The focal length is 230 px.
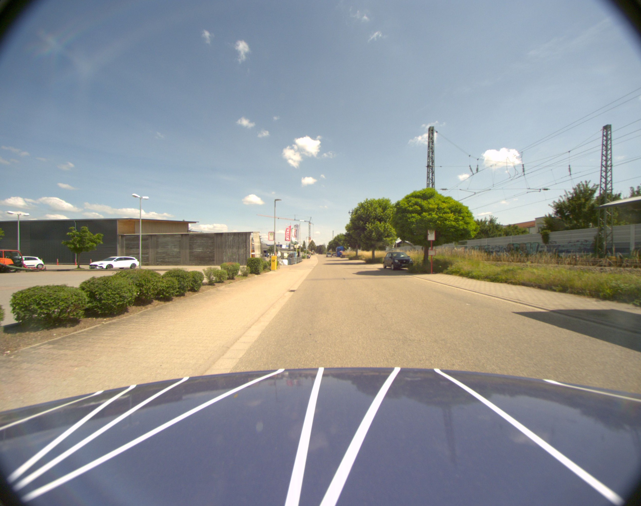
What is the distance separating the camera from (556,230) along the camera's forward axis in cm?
2699

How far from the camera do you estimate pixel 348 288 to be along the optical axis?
35.1ft

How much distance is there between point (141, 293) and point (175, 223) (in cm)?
4922

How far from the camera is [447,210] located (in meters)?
14.2

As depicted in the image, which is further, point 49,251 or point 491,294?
point 49,251

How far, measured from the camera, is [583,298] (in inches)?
272

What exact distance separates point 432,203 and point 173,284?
574 inches

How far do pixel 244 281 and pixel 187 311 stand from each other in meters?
6.70

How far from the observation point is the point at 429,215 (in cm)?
1438

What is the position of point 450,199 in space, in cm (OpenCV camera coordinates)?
(870, -383, 1527)

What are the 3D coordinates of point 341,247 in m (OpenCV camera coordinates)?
(6.96, -2.84, 77.74)

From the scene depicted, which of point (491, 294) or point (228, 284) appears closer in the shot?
point (491, 294)

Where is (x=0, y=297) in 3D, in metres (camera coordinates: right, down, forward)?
(-11.53, 1.50, 8.07)

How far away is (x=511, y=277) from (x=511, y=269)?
2.02 meters

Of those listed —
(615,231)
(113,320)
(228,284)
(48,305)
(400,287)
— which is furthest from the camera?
(615,231)

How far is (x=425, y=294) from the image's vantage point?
8760mm

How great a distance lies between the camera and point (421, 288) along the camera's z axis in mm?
10145

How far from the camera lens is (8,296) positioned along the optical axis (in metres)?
8.25

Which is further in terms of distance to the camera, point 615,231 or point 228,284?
point 615,231

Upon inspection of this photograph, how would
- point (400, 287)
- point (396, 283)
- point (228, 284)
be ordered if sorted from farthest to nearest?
point (396, 283), point (228, 284), point (400, 287)

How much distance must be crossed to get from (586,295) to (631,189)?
2721 centimetres

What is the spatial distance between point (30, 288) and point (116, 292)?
10480 millimetres

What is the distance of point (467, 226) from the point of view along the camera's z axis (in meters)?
14.1
